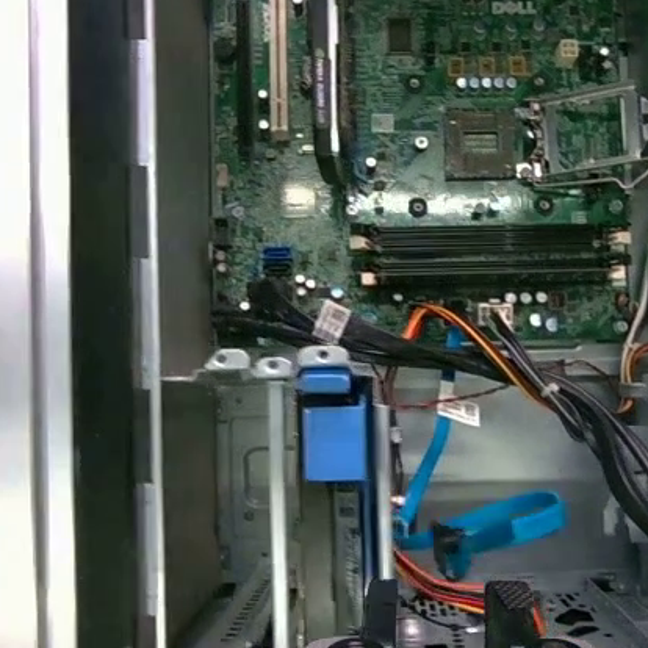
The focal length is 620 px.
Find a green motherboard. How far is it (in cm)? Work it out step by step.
Location: (396, 168)
Endpoints: (213, 165), (628, 165)
Span in the image = 628 - 213 = 415 px
True span ≈ 23.9 cm
Depth = focal length · true span / span in the image = 620 · 23.9 / 415 = 35.7 cm
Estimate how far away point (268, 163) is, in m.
0.366
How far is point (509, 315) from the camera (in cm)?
34.3
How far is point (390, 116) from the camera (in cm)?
36.8
